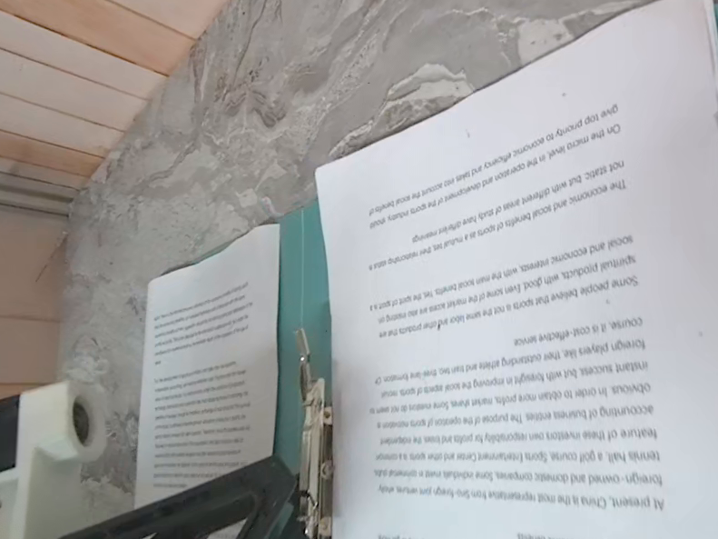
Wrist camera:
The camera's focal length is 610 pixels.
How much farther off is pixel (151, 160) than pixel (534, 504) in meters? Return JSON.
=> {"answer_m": 0.399}
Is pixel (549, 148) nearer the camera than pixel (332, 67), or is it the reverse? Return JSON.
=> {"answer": "pixel (549, 148)"}
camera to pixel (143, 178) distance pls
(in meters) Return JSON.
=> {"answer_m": 0.622}
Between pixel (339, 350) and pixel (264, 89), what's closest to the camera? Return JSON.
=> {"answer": "pixel (339, 350)"}
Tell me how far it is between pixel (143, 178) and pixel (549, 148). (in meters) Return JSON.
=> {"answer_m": 0.476}
